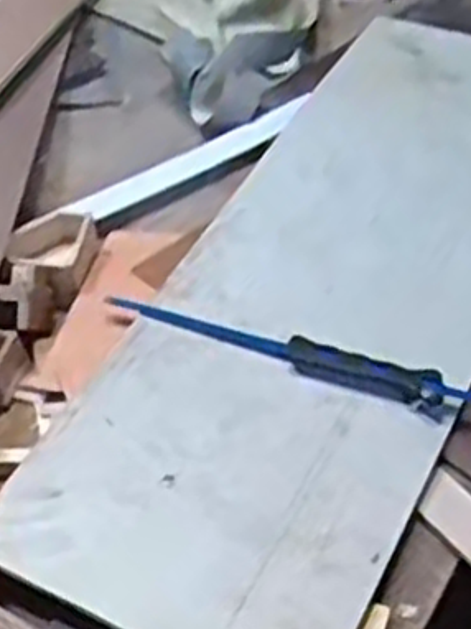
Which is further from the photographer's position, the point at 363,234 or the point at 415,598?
the point at 363,234

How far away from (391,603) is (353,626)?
0.054m

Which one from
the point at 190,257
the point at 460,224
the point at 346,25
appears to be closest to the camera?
the point at 190,257

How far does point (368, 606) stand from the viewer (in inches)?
24.79

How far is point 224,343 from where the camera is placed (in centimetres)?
78.2

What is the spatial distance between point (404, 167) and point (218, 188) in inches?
6.77

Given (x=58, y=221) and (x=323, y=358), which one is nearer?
(x=323, y=358)

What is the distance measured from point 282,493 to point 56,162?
0.465 metres

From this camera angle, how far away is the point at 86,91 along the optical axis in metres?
1.068

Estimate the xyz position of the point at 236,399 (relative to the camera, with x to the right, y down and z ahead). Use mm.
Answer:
(1, 63, 748)

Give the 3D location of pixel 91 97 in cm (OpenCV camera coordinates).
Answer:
(-15.0, -22.2, 106.4)

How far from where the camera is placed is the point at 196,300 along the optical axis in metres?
0.817

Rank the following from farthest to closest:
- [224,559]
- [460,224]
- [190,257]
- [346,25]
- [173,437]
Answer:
[346,25], [460,224], [190,257], [173,437], [224,559]

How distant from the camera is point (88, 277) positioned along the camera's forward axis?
0.864 m

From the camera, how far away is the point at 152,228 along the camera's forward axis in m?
0.935

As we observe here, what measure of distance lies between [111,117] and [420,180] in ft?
1.046

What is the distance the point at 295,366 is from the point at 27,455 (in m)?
0.211

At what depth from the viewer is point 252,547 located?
0.654m

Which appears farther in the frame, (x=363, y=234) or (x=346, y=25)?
(x=346, y=25)

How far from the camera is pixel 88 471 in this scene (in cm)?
69.3

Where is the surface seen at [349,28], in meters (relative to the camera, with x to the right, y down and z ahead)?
(0.124, -0.312, 1.165)

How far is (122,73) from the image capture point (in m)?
1.079

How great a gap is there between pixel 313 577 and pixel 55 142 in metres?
0.567
